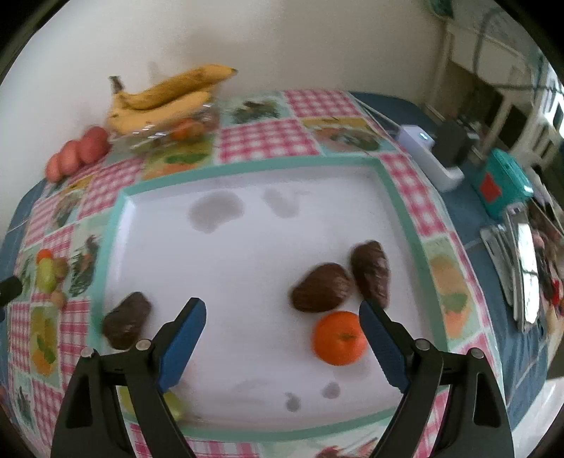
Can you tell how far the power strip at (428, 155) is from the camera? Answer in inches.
9 in
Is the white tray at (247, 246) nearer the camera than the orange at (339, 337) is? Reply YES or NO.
NO
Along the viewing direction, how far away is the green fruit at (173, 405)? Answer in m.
0.12 m
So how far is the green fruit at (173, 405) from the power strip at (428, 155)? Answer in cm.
41 cm
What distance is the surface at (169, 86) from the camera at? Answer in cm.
24 cm
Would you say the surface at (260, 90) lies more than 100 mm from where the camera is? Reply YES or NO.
YES
